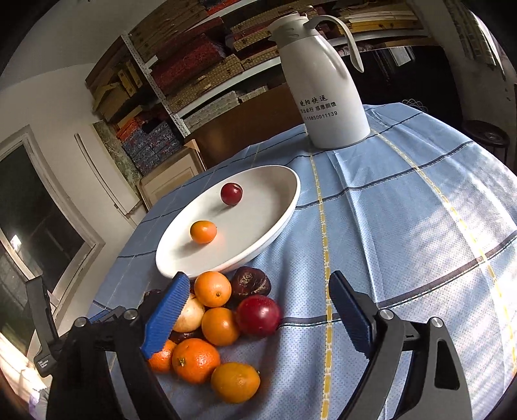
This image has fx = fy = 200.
Question: Report the depth value at the pale yellow fruit at pixel x=189, y=320.
Answer: It's about 6.3 in away.

Question: How wide is the red cherry tomato at pixel x=230, y=191, so I know how far to open the claw?
Answer: Best guess: 1.5 in.

